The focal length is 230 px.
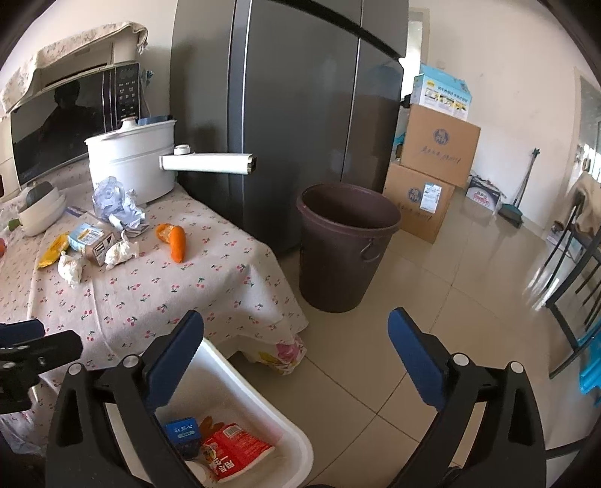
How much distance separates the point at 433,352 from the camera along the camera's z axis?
69 millimetres

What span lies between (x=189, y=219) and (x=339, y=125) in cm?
54.8

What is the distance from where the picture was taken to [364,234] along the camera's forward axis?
0.439m

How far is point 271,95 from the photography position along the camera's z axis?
442 millimetres

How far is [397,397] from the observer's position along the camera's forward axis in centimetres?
42.5

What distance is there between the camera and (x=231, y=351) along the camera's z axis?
1.291 ft

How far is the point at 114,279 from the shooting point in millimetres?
240

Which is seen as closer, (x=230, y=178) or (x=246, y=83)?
(x=246, y=83)

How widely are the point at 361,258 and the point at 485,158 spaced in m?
2.206

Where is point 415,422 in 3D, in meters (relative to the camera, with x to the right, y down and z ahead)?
(0.274, 0.400, 0.364)

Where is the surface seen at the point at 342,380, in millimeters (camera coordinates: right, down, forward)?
(107, 307, 467)

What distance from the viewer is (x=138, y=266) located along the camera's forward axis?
0.268 meters

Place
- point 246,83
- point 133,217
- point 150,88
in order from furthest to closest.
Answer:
point 150,88 > point 246,83 > point 133,217

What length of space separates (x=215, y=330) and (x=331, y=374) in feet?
1.011

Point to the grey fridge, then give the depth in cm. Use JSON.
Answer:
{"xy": [293, 112], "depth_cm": 51.0}

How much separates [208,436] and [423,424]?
18.37 inches

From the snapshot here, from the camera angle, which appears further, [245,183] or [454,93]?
[454,93]

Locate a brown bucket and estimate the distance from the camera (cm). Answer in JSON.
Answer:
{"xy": [346, 247], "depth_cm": 47.1}

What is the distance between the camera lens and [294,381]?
462mm
